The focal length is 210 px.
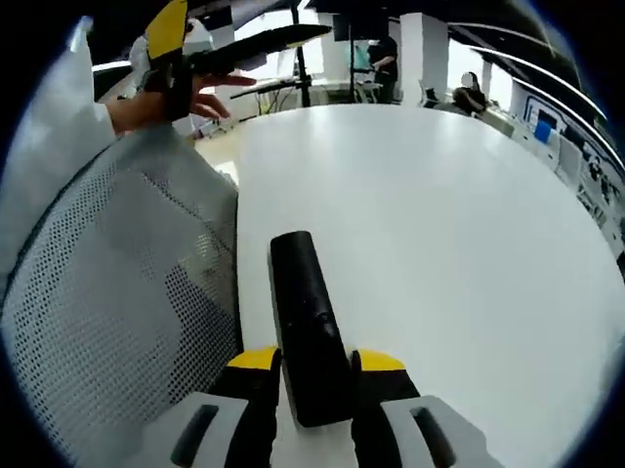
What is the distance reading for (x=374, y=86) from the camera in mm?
1521

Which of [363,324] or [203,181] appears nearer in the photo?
[363,324]

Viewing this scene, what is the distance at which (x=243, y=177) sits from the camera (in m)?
0.288

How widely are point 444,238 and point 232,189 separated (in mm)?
278

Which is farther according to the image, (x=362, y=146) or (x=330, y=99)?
(x=330, y=99)

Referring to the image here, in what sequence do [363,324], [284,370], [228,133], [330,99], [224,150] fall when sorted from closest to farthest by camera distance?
[284,370] → [363,324] → [330,99] → [224,150] → [228,133]

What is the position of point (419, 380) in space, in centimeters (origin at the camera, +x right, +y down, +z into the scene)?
(7.0, 8.7, 10.3)

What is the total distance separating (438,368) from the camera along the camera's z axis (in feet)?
0.345

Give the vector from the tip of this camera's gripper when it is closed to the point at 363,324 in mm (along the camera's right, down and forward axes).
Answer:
(24, -2, 8)

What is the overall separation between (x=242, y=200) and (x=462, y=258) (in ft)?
0.848

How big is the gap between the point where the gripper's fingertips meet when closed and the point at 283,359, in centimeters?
3.5

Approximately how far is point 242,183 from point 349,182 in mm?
150

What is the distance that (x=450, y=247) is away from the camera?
0.563 feet

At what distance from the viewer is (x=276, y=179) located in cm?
27.0

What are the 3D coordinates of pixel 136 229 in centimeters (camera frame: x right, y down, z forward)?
(-13.4, -1.5, 11.3)

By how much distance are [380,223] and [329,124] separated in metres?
0.371

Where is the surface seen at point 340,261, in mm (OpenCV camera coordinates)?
(23, 10, 173)

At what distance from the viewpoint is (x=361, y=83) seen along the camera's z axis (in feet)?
4.911

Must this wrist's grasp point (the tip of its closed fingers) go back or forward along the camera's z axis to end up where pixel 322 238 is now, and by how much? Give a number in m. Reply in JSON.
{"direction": "forward", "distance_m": 0.064}

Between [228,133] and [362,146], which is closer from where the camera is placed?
[362,146]

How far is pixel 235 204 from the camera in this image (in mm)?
265

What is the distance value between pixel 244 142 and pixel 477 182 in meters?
0.472

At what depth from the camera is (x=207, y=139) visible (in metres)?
2.738

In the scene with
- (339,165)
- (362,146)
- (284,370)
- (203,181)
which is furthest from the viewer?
(362,146)

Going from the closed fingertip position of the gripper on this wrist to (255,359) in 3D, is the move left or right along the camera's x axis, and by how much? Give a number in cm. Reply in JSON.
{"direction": "left", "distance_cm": 4.0}

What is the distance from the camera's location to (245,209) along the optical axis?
23.3 cm

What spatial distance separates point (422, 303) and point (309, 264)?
0.308 ft
